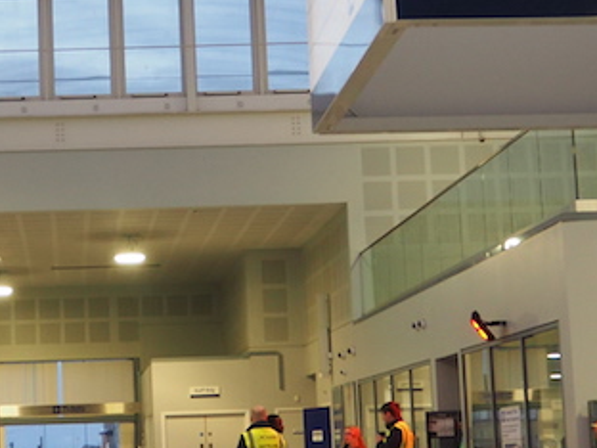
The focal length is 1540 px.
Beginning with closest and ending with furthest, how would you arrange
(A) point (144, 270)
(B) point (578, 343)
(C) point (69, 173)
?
1. (B) point (578, 343)
2. (C) point (69, 173)
3. (A) point (144, 270)

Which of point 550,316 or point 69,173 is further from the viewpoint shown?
point 69,173

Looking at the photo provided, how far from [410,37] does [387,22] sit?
110 centimetres

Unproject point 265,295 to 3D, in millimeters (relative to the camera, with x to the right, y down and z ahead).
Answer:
(-580, 1218, 26354)

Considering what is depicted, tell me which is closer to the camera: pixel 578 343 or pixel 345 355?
pixel 578 343

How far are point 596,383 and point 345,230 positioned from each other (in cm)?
961

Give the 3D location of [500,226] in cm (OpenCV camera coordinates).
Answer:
(184, 3, 1473)

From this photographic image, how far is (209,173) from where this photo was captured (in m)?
21.6

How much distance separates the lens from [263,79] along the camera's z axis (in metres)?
21.8

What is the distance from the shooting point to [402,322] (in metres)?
18.9

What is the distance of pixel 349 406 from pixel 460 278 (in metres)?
7.04

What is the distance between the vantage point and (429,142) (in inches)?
856

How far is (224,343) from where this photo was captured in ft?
99.3

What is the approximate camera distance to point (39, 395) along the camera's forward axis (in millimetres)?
30209

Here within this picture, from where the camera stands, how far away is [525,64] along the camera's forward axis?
21.4 feet

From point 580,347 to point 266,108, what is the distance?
32.0ft

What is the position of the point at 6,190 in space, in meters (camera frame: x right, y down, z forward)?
(-4.04, -0.47, 21.15)

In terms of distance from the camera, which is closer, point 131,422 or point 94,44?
point 94,44

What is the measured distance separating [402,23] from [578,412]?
25.4 ft

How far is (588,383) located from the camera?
12.7 metres

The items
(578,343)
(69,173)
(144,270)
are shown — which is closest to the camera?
(578,343)

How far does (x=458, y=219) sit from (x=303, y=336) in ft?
33.1

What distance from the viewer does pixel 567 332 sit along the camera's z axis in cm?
1273
